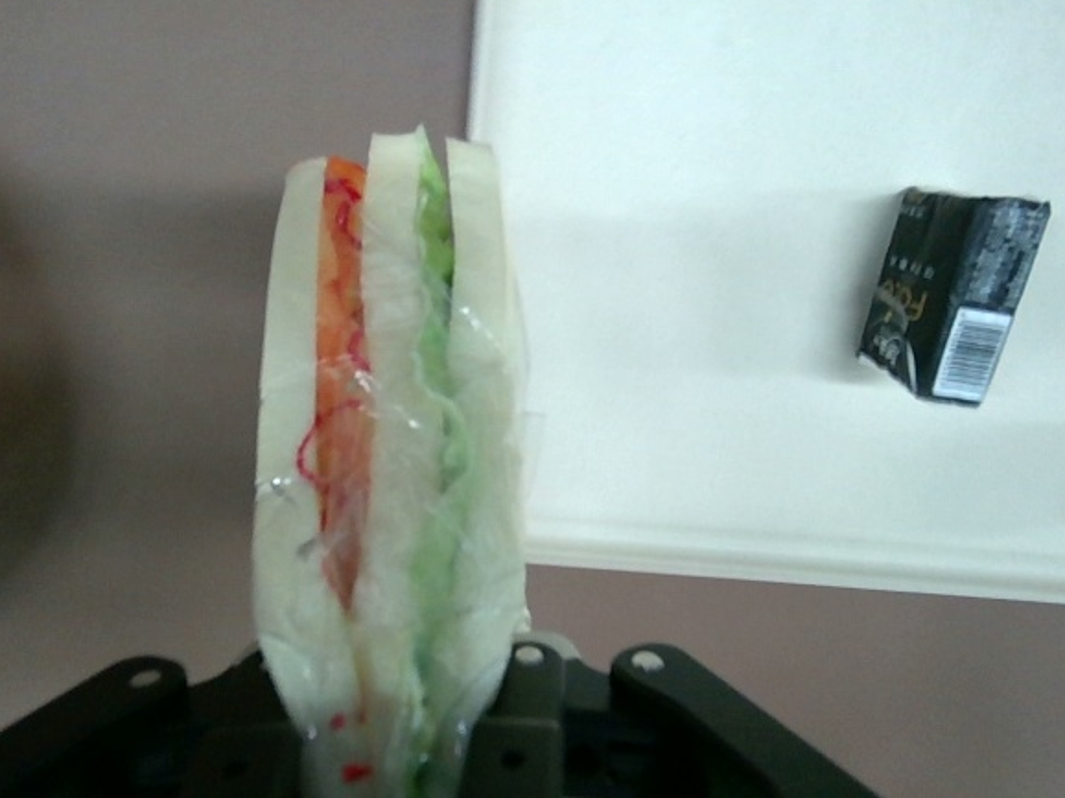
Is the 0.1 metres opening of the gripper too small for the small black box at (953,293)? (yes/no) No
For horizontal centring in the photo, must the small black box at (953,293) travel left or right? Left
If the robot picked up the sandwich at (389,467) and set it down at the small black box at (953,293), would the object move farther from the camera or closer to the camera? Farther
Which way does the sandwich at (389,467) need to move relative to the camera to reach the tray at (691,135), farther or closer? Farther
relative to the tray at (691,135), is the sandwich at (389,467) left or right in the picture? Left
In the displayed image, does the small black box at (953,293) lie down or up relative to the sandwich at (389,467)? Up
